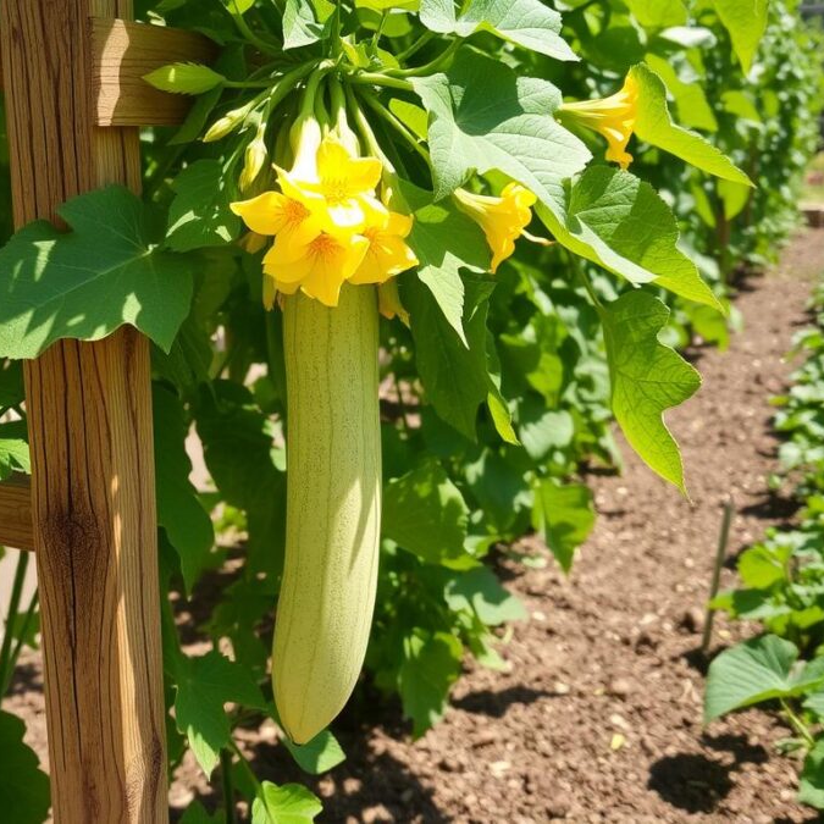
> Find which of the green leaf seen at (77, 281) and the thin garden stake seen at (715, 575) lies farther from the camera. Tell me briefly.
The thin garden stake is the farther one.
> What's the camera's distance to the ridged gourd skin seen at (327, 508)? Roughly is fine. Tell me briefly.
I'd say 1.5 m.
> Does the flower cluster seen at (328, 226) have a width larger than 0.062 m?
yes
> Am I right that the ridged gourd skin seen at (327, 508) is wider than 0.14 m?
no
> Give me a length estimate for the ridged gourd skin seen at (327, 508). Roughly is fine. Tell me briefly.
It's 0.4 m long.
